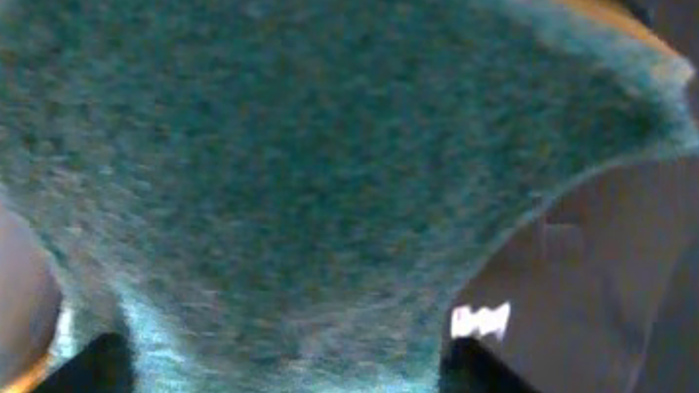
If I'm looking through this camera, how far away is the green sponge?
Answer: 2.6 inches.
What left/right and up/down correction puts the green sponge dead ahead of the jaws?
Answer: Right: 0.1 inches; up: 1.9 inches.
